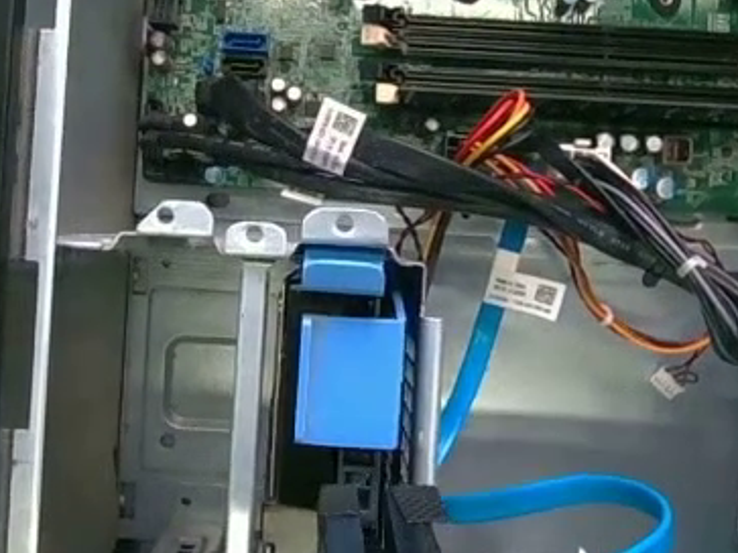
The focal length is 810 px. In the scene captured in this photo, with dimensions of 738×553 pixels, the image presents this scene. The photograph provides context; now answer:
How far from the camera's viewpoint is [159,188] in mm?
306

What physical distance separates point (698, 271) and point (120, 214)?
7.22 inches

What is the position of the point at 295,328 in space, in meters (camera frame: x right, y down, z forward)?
(-0.015, 0.010, 0.166)

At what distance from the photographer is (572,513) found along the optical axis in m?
0.33

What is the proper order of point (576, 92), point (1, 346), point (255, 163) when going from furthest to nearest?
1. point (576, 92)
2. point (255, 163)
3. point (1, 346)

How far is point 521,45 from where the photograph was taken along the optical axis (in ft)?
0.97

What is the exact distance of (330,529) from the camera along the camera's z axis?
0.14 meters

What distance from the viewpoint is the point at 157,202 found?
30.7 cm

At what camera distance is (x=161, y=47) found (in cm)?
29.1

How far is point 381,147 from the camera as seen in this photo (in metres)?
0.23

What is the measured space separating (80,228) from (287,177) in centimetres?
7.3

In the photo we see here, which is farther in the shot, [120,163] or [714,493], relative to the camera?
[714,493]

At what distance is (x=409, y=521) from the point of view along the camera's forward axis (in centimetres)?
14.6

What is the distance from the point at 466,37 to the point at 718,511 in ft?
0.69

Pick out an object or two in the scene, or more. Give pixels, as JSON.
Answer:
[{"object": "flat blue wire", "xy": [572, 497]}]

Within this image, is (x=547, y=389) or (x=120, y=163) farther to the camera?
(x=547, y=389)

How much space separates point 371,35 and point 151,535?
0.21 meters

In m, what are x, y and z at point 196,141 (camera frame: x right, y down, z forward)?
(-0.055, -0.043, 0.252)
